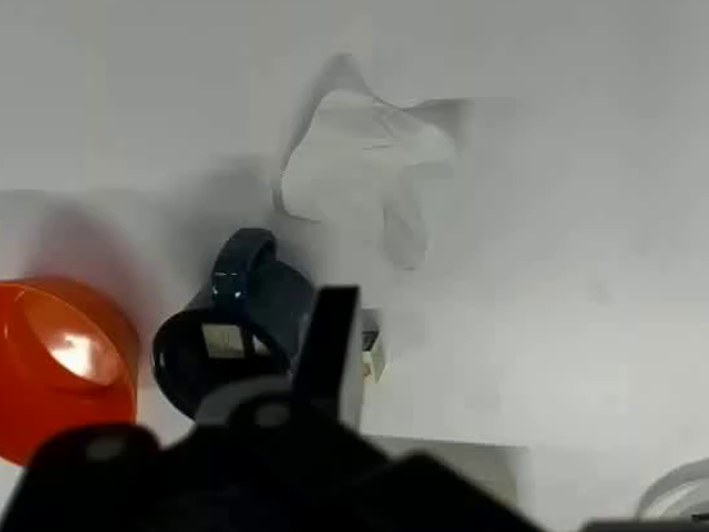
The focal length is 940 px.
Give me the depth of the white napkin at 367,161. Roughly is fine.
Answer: 67 cm
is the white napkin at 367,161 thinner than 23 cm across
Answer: yes
